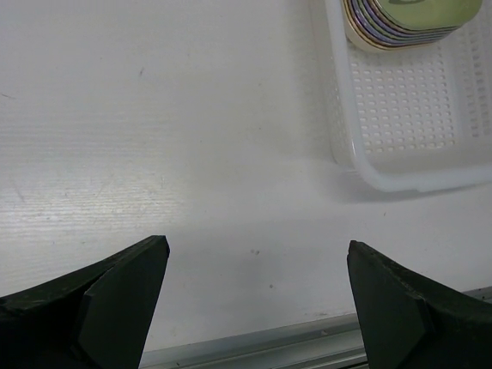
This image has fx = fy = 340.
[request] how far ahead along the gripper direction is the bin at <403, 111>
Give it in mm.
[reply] About 272 millimeters.
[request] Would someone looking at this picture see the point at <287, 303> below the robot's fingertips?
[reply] Yes.
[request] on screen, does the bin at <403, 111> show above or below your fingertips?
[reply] Above.
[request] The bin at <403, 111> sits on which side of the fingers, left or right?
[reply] Right.
